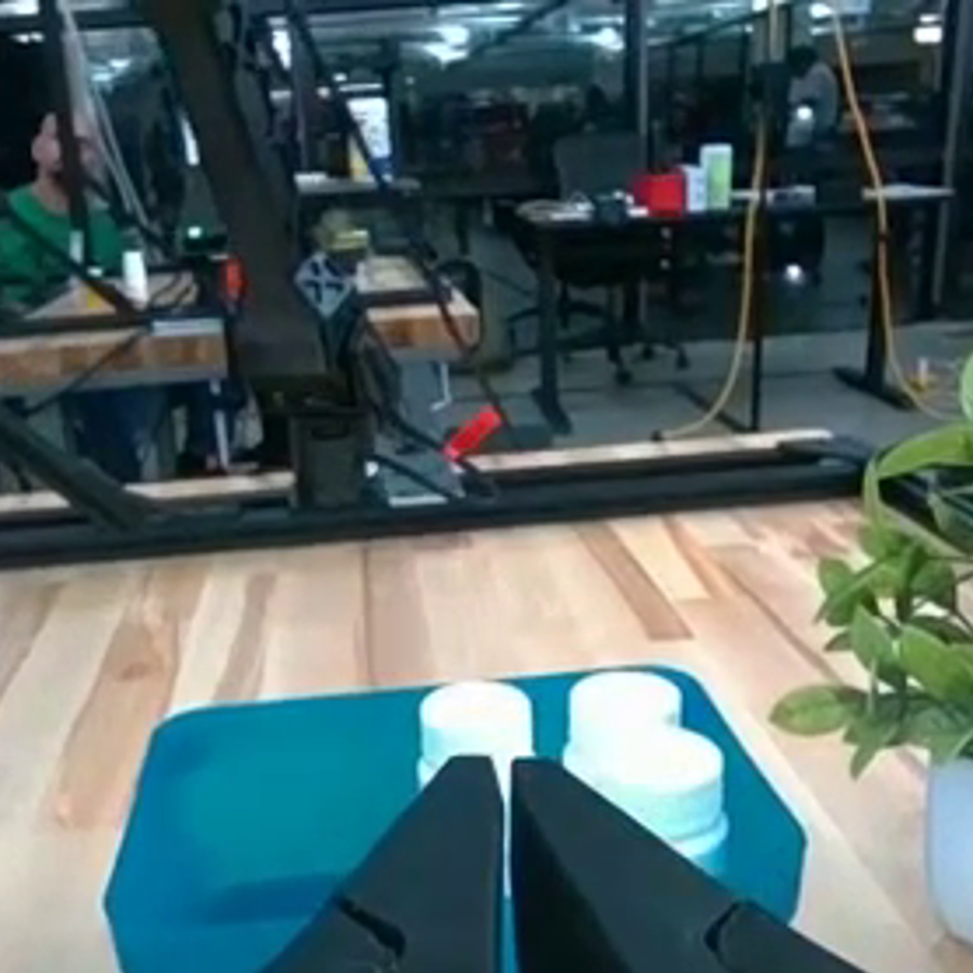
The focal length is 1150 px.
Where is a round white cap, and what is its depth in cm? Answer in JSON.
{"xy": [474, 712], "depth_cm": 37.9}
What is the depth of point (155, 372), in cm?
178.5
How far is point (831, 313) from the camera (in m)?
4.79
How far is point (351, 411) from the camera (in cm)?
74.8
